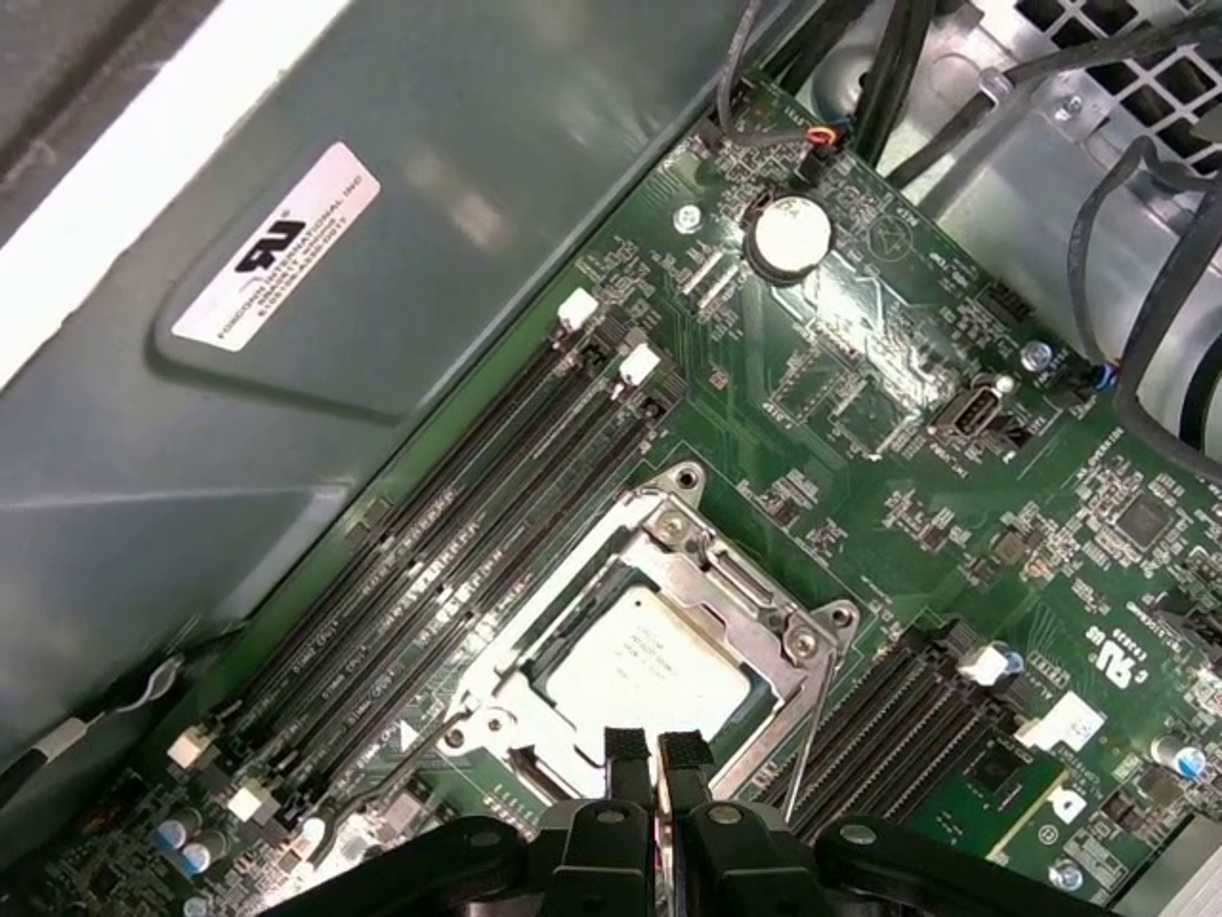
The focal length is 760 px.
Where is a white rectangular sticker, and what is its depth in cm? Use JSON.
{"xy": [337, 190], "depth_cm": 9.3}
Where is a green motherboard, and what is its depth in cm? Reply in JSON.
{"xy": [892, 453], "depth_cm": 20.3}
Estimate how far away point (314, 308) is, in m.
0.111
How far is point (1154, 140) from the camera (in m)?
0.209
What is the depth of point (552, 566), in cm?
20.2
